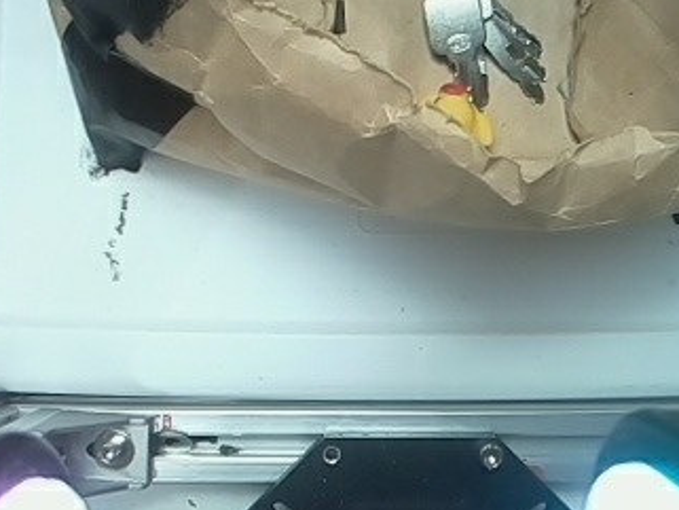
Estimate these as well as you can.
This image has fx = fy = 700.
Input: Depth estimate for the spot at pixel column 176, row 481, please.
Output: Approx. 27.7 centimeters
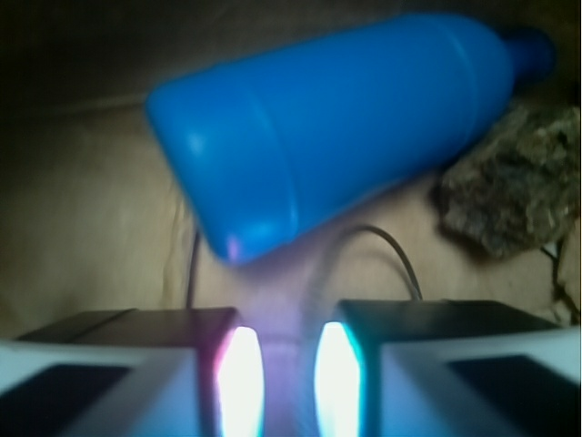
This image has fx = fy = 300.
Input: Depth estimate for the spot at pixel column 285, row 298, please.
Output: Approx. 6.8 centimeters
